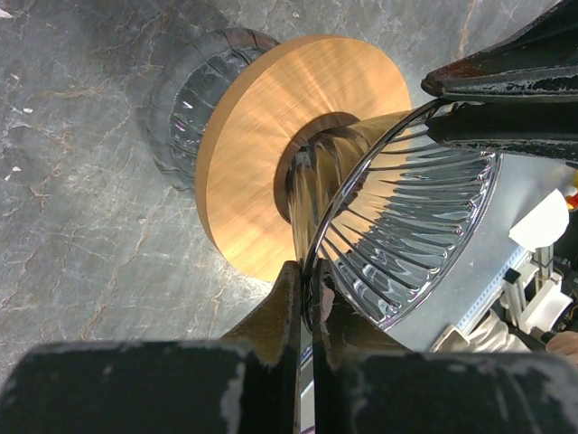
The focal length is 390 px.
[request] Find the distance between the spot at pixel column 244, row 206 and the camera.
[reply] about 16.5 centimetres
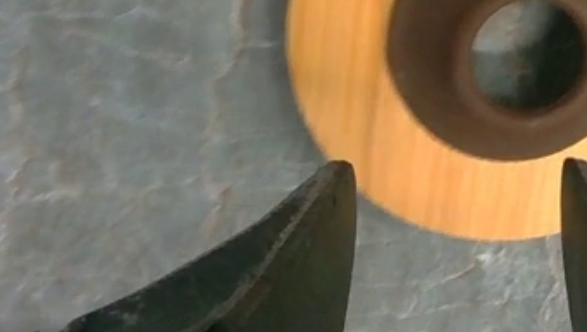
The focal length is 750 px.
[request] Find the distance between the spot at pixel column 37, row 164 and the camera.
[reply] about 22.7 centimetres
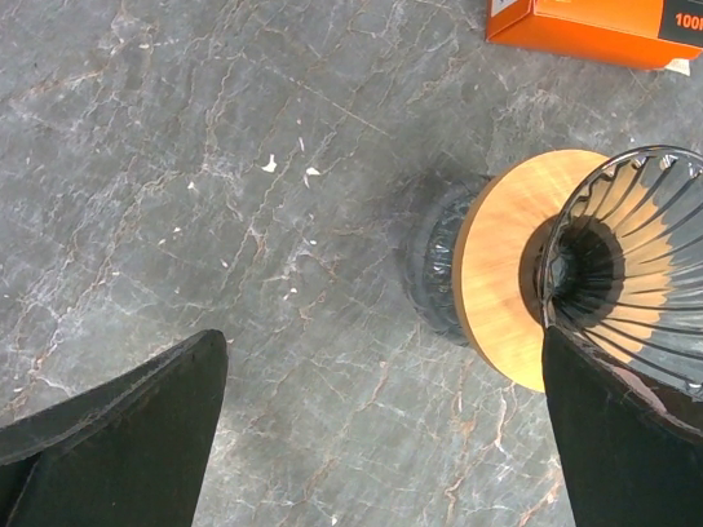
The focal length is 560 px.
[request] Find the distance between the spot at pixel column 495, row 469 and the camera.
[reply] about 38.3 centimetres
